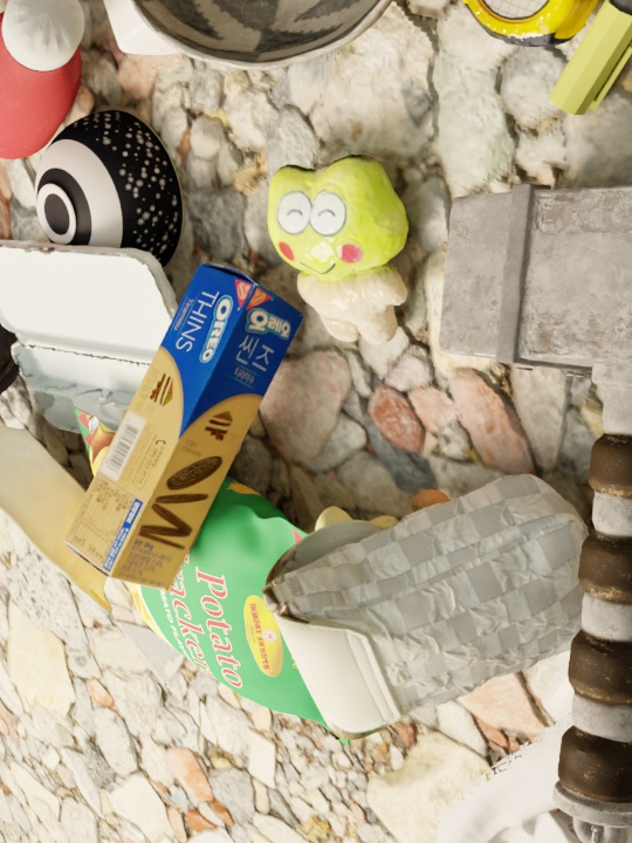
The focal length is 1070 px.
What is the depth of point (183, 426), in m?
0.662
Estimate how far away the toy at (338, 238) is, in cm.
62.4
